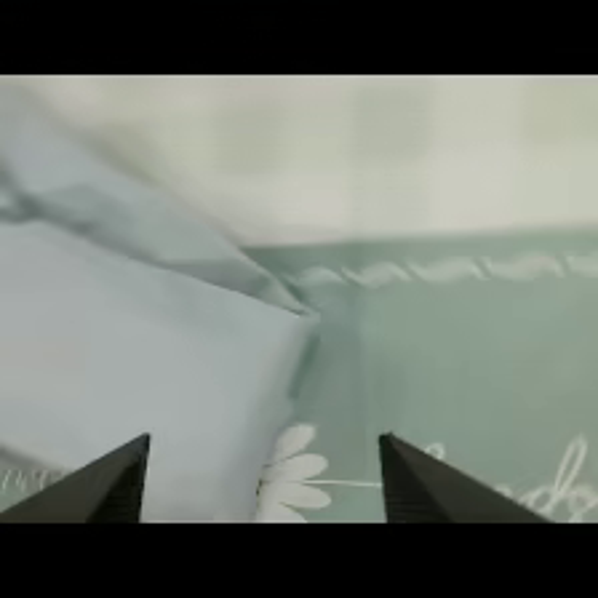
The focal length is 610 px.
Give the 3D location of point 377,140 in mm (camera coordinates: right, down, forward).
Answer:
(62, -101, 321)

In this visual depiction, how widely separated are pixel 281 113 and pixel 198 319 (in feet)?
0.42

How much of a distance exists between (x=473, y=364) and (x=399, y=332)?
41 mm

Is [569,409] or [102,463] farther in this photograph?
[569,409]

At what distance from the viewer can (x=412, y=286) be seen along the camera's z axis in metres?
0.32

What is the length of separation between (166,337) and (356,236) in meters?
0.13

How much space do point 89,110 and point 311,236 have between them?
16.8cm

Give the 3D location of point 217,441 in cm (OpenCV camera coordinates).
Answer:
(-2.6, 6.7, 37.4)

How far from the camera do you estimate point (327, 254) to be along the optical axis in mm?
338

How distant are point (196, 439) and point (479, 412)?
166mm

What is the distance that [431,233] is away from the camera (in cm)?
31.5

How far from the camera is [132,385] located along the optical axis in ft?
1.28

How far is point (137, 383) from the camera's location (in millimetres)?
388

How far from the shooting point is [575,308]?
0.955 feet

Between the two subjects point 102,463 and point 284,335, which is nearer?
point 102,463

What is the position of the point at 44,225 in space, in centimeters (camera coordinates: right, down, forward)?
(-14.3, -7.1, 40.6)

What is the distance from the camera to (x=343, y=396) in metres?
0.34

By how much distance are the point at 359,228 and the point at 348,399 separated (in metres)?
0.09

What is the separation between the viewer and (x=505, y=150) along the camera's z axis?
29.8 centimetres

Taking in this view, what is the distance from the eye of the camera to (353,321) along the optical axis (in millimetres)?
336
